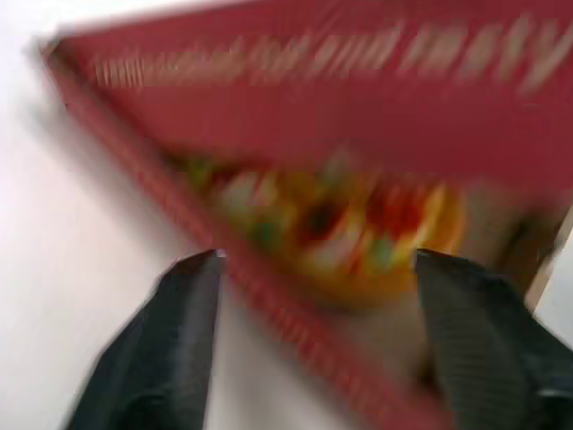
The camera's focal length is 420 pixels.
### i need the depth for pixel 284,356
About 17 centimetres

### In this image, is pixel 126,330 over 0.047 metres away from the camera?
Yes

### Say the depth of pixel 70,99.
About 19 centimetres

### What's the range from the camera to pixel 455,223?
About 23 centimetres

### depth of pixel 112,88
About 17 centimetres

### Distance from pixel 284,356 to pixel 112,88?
About 13 centimetres

